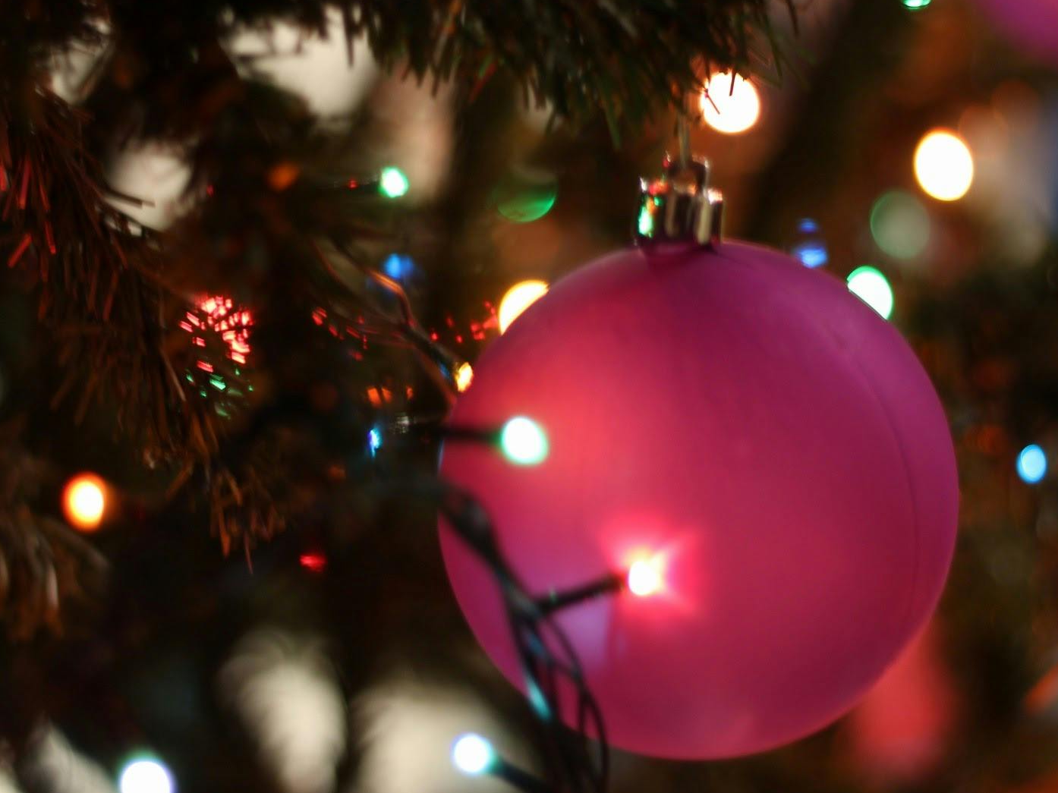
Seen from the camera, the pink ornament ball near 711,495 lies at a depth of 217 mm.
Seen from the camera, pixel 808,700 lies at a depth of 230 mm.
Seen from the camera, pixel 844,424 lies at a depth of 221 mm.
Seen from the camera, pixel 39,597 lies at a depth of 258 mm.
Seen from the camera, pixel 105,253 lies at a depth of 227 mm.
